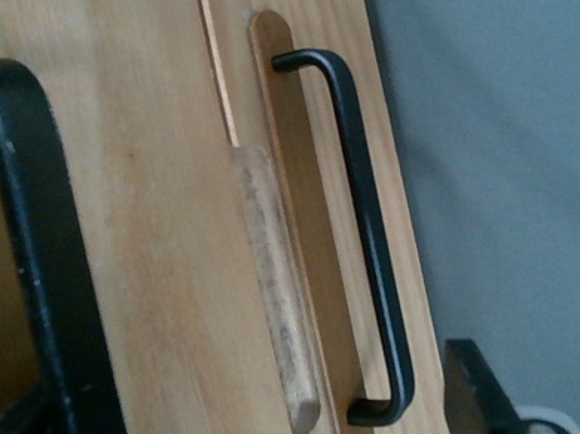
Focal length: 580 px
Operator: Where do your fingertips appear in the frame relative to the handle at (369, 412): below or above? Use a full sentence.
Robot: The fingertips appear above the handle at (369, 412) in the frame.
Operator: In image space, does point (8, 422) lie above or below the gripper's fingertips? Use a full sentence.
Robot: In the picture, point (8, 422) is below the gripper's fingertips.
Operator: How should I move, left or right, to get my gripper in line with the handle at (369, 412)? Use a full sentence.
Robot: With the gripper as reference, the handle at (369, 412) sits to the right.
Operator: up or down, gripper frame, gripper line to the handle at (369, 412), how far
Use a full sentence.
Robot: For the arm to point straight at the handle at (369, 412), its up/down shift in the gripper's own frame is 71 mm down.
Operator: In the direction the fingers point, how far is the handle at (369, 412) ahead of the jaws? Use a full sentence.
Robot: The axial distance from the jaws to the handle at (369, 412) is 86 mm.
